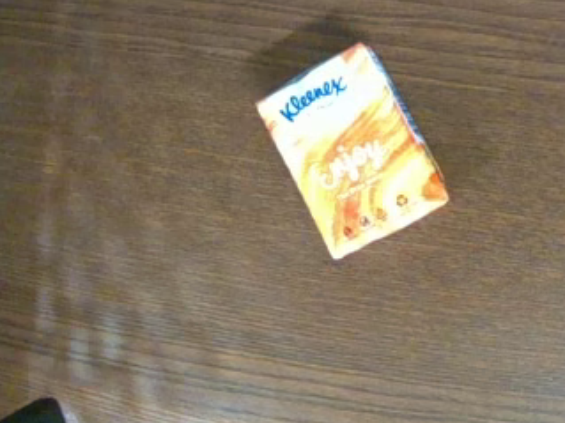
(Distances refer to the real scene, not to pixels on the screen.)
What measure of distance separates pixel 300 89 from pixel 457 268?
4.04 inches

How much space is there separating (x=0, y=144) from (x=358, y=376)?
0.732 feet

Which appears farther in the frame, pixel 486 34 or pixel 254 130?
pixel 254 130

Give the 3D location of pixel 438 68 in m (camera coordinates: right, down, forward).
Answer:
(0.068, -0.062, 0.244)

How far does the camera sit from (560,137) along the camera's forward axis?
228 mm

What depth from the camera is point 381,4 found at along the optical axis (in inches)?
9.90

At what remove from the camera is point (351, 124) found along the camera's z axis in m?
0.23

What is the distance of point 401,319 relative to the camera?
0.841 feet

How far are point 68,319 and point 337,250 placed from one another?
163mm

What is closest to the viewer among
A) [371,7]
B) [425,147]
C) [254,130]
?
[425,147]

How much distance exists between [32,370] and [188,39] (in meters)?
0.20

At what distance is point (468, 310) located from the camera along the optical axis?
24.6 centimetres

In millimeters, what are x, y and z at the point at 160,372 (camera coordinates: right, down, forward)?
(-61, 82, 301)

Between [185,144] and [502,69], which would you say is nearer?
[502,69]

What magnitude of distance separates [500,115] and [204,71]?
0.457 ft

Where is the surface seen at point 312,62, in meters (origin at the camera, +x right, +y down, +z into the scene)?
(0.014, -0.068, 0.264)

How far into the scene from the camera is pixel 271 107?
24.1cm

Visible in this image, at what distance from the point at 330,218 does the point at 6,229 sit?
0.623ft

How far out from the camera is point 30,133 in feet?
1.04

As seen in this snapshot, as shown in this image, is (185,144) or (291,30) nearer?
(291,30)

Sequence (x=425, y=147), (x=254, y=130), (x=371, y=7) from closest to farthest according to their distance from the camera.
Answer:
(x=425, y=147), (x=371, y=7), (x=254, y=130)

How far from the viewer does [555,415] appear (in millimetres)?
235

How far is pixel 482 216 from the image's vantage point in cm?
24.1
